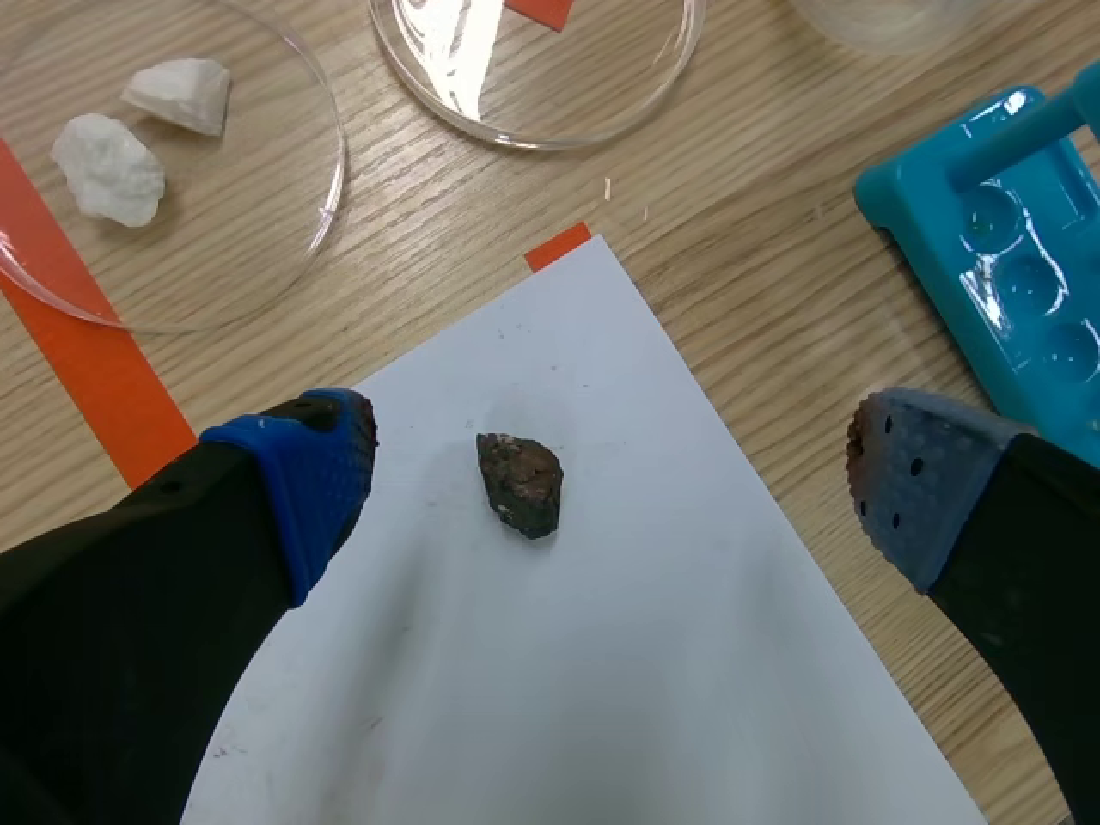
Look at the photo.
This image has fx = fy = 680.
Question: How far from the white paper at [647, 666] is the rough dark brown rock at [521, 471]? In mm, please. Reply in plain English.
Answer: approx 65 millimeters

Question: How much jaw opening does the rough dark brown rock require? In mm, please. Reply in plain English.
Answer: Best guess: 19 millimeters.

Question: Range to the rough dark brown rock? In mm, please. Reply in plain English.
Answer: 160 millimeters.

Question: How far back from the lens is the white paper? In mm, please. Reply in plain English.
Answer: Looks like 179 millimeters.

